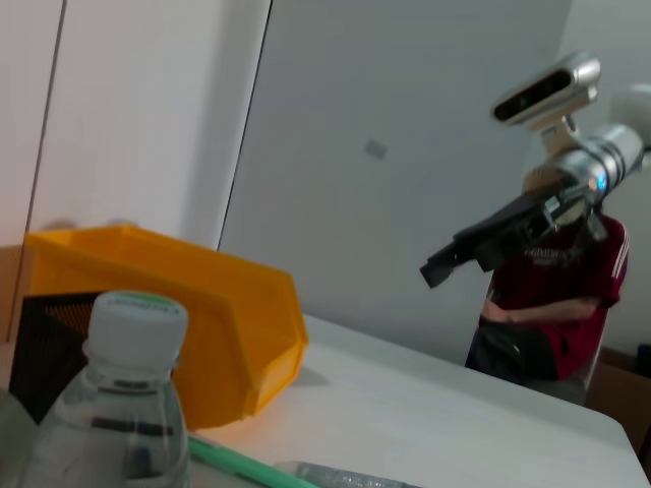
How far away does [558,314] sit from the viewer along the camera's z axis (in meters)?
2.044

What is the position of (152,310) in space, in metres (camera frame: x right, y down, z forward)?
(-0.057, 0.022, 0.212)

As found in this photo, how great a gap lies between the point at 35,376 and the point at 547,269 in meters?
1.986

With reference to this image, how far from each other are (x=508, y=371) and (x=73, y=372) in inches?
65.69

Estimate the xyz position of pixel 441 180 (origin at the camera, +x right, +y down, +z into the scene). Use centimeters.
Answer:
(16.8, -9.1, 84.6)

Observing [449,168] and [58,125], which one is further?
[449,168]

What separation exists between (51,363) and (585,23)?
2643mm

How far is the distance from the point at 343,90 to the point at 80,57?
0.396 m

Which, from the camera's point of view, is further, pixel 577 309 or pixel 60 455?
pixel 577 309

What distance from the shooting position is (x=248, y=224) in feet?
3.030

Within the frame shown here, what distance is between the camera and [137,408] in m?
0.212

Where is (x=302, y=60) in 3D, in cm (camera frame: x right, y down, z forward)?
(-2.3, -26.2, 87.2)

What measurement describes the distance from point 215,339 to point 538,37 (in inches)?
23.32

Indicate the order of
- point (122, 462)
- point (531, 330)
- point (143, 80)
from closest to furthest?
point (122, 462) → point (143, 80) → point (531, 330)

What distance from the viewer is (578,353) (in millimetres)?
2039

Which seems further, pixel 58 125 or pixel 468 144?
pixel 468 144

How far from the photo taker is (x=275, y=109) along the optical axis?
0.891 metres

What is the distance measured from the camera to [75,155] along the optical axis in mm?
584

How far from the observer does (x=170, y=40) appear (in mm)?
678

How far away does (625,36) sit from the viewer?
8.121ft

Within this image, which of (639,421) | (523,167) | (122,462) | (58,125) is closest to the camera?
(122,462)

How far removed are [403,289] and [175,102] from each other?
398mm

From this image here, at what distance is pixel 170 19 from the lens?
26.27 inches
